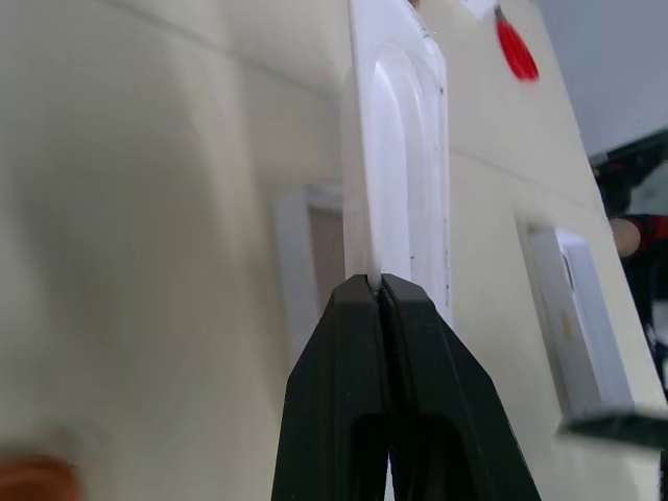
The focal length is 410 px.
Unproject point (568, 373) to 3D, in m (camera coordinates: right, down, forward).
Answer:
(0.204, 0.106, 0.357)

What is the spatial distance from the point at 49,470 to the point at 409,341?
104mm

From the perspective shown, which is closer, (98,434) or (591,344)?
(98,434)

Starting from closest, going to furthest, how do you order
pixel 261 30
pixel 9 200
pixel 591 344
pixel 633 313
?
pixel 9 200 < pixel 261 30 < pixel 591 344 < pixel 633 313

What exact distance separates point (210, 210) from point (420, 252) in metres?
0.086

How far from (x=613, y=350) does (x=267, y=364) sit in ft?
1.272

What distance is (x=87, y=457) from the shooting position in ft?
0.384

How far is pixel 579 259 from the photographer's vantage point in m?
0.407

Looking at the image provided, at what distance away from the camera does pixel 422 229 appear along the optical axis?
0.542 feet

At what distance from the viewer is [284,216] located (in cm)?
19.0

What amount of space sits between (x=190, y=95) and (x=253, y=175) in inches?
1.66

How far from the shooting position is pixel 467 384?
0.063 m

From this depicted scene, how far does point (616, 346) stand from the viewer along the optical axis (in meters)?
0.406

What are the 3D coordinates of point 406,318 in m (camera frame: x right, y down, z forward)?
(0.012, 0.012, 0.072)

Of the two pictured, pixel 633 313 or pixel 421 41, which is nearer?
pixel 421 41

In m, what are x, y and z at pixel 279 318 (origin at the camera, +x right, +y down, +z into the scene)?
(-0.023, 0.028, 0.174)

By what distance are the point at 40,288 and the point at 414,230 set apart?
5.03 inches

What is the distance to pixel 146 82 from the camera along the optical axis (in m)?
0.162

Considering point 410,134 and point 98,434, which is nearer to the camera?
point 98,434

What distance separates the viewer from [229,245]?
168 millimetres

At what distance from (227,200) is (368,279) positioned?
10.1cm

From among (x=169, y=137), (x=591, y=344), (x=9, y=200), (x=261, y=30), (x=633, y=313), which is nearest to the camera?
(x=9, y=200)

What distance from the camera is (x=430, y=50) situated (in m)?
0.168
